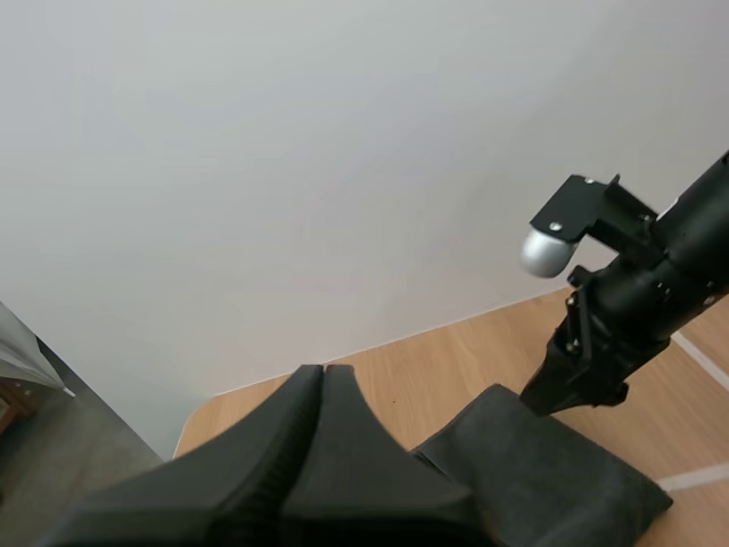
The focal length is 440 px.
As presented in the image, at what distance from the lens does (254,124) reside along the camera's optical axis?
1.604ft

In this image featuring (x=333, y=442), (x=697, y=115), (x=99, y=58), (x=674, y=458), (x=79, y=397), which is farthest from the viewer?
(x=79, y=397)

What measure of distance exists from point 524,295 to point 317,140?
0.367 metres

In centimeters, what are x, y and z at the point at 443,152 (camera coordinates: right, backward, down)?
(8.5, -52.3, -14.0)

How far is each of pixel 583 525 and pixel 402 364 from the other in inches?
12.54

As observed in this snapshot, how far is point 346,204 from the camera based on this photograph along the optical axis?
548 mm

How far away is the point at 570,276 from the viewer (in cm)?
30.4

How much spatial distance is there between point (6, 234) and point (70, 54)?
0.239m

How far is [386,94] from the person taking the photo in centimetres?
48.4

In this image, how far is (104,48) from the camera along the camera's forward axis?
0.437 meters

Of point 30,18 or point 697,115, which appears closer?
point 30,18

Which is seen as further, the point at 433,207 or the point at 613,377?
the point at 433,207

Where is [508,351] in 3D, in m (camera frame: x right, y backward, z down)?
(0.178, -0.575, 0.106)

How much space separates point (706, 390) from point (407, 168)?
1.289ft

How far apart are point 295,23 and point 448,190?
0.252m

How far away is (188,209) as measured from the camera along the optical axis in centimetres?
53.2

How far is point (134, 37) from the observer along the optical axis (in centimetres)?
43.5

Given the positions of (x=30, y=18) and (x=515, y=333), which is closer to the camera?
(x=30, y=18)

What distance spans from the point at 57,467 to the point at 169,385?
5.419 feet

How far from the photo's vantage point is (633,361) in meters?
0.272

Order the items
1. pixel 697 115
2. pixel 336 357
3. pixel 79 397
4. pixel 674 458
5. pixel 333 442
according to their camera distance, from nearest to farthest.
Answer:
pixel 333 442, pixel 674 458, pixel 697 115, pixel 336 357, pixel 79 397

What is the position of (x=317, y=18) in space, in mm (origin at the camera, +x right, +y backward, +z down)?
(-55, -441, -252)

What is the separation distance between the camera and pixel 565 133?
52.5 cm
